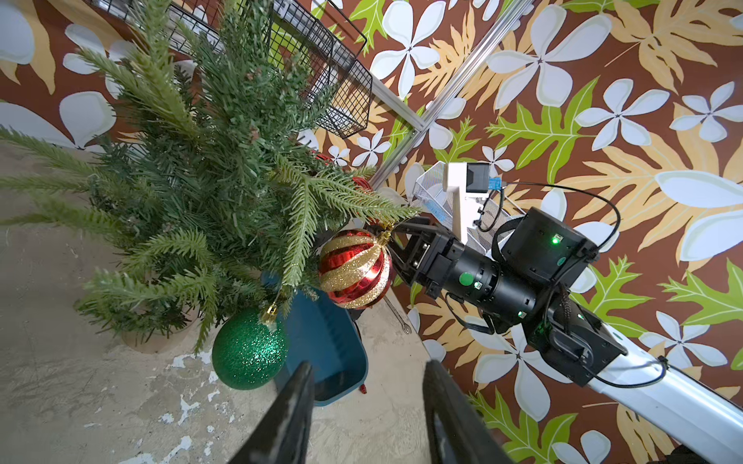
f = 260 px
* **lateral move to align with the green glitter ball at [249, 353]:** 8.8cm left
* **lateral move to align with the red-and-gold ball at [354, 256]:** 1.4cm left
* **the red-and-gold ball at [354, 256] approach depth from the fingertips:** 13.6cm
* **remaining stroke from the fingertips to the green glitter ball at [249, 353]:** 6.8cm
